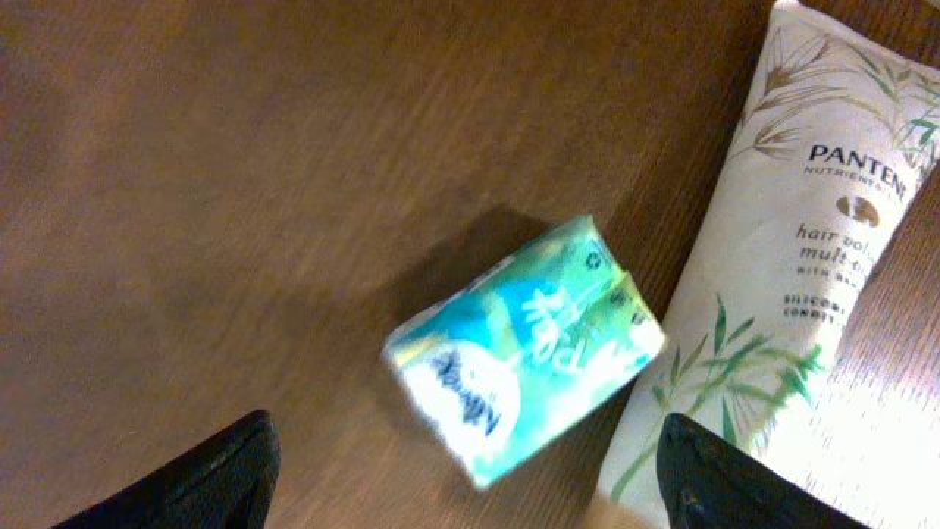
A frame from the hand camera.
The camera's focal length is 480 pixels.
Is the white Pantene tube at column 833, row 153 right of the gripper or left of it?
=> right
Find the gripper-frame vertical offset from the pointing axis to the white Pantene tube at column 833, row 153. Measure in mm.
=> 40 mm up
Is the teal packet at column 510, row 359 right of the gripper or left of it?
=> right
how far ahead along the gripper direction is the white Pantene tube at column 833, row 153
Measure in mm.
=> 80 mm
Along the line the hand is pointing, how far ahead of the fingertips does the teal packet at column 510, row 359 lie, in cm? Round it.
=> 4 cm
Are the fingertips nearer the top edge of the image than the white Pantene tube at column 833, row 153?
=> no
